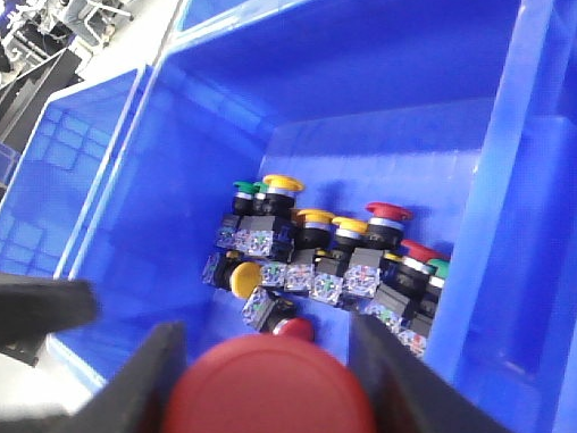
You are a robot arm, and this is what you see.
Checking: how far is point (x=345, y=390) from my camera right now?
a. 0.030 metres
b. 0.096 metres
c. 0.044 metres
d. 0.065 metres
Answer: b
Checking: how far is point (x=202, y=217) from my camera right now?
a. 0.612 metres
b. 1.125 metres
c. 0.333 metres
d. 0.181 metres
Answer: a
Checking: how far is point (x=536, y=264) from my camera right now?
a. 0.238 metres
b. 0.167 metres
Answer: a
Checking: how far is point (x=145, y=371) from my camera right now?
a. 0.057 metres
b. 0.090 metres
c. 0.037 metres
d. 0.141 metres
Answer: b
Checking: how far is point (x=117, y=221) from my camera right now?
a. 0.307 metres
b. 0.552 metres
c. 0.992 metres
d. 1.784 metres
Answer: b
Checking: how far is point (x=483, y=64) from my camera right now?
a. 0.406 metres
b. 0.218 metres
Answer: a
